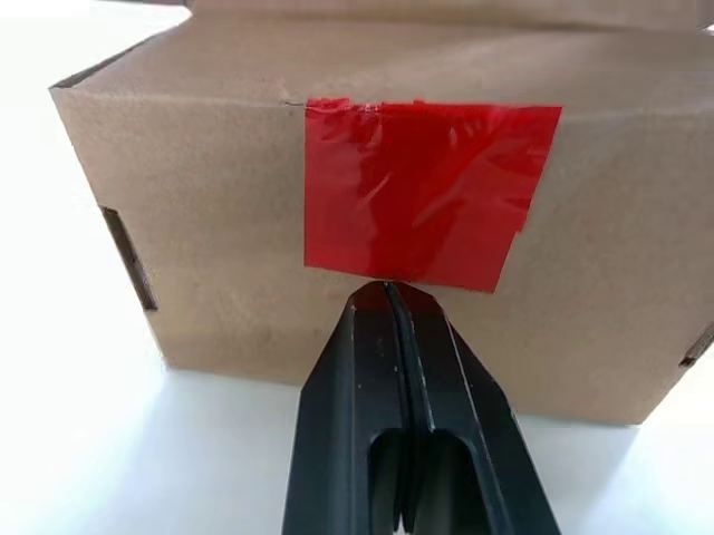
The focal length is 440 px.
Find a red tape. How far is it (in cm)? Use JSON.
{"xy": [420, 188], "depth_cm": 7.5}
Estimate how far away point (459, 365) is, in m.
0.065
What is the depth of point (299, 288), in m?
0.097
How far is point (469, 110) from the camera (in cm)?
6.6
